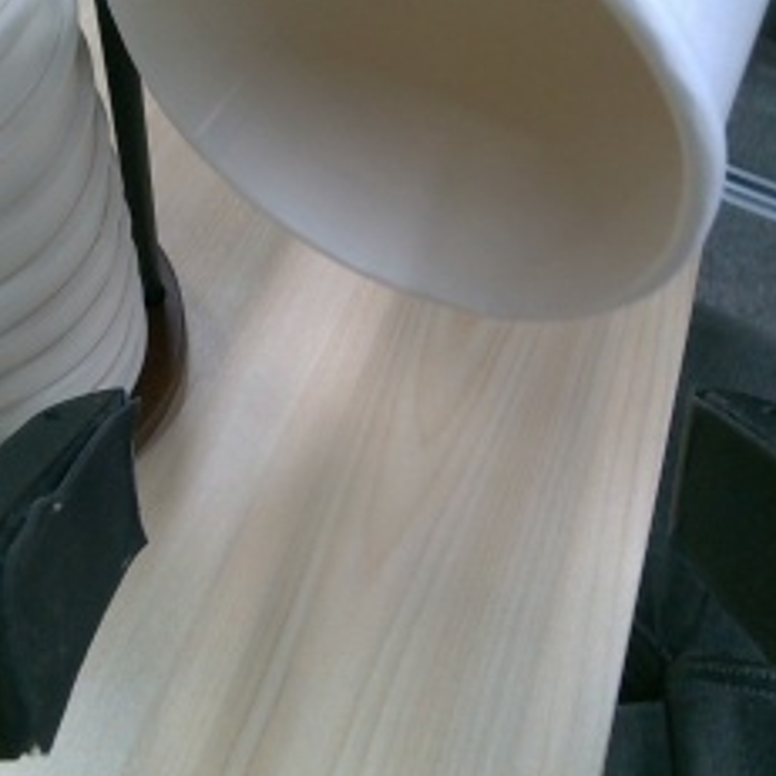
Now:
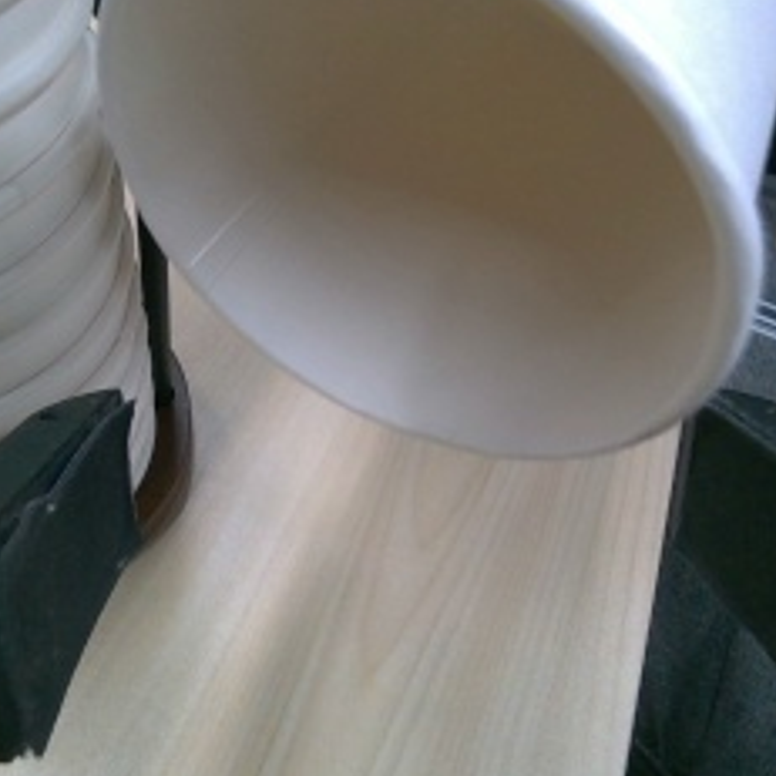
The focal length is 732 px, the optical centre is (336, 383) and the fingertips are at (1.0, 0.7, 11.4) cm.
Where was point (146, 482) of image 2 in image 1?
[140, 384]
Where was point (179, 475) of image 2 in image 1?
[175, 376]
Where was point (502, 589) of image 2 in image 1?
[504, 486]
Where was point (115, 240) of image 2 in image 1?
[88, 120]
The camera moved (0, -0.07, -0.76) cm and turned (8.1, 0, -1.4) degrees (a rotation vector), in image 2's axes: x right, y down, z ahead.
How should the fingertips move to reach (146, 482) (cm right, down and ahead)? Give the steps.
Same point in image 1: (140, 384)
Lens distortion: small
Without the rotation = (140, 384) rotated by (-8.1, 0, 1.4) degrees = (137, 483)
Shift in x = 137 - 146 = -9 px, too small to triangulate
Depth by eye ≈ 20.4 cm
Right of the camera = (x - centre x) × depth / focal length = (146 - 336) × 20.4 / 732 = -5.3 cm
Down from the camera = (y - centre y) × depth / focal length = (482 - 383) × 20.4 / 732 = 2.8 cm
From the fingertips = (right, down, depth) - fingertips = (-5.3, 2.8, 20.4) - (1.0, 0.7, 11.4) = (-6.3, 2.1, 9.0) cm
Would the fingertips close on that exact spot? no
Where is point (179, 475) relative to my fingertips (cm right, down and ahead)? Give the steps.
Same point in image 1: (175, 376)
Lens distortion: small
Without the rotation = (175, 376) rotated by (-8.1, 0, 1.4) degrees = (173, 476)
Shift in x = 173 - 179 = -6 px, too small to triangulate
Depth by eye ≈ 21.0 cm
Right of the camera = (x - centre x) × depth / focal length = (179 - 336) × 21.0 / 732 = -4.5 cm
Down from the camera = (y - centre y) × depth / focal length = (475 - 383) × 21.0 / 732 = 2.6 cm
From the fingertips = (right, down, depth) - fingertips = (-4.5, 2.6, 21.0) - (1.0, 0.7, 11.4) = (-5.5, 1.9, 9.6) cm
Would the fingertips close on that exact spot? no
